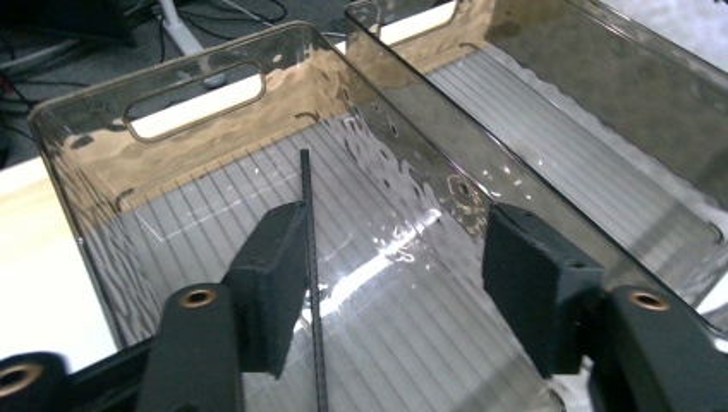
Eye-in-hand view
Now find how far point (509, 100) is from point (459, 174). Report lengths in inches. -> Roughly 6.8 inches
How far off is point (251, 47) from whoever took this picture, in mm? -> Roughly 217 millimeters
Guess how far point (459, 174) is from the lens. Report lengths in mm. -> Roughly 178 millimeters
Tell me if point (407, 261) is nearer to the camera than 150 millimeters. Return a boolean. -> False
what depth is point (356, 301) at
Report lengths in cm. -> Roughly 21.4 centimeters
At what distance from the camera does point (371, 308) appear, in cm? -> Roughly 21.2 centimeters
